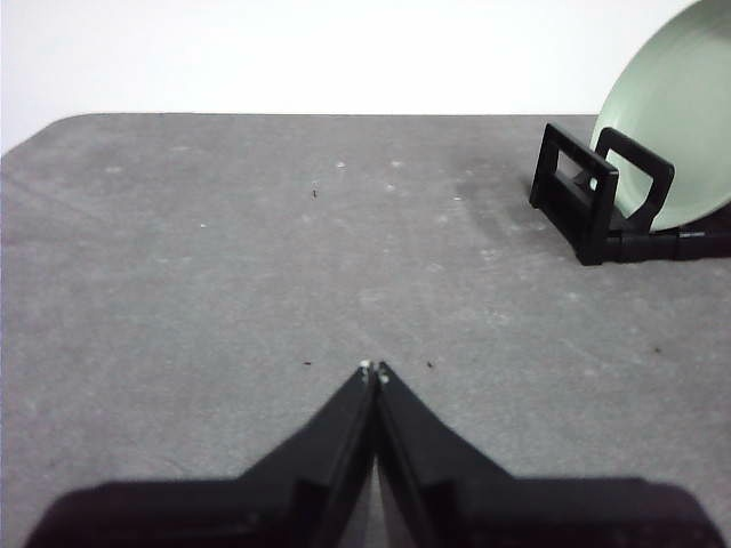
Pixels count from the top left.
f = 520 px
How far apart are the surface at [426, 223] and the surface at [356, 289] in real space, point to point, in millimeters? 125 mm
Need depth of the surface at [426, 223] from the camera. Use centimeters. 47.2 cm
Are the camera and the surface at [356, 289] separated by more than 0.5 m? no
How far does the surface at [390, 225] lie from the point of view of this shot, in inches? 18.4 in
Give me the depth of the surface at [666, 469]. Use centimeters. 25.8 cm
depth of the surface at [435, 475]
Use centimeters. 7.9 cm
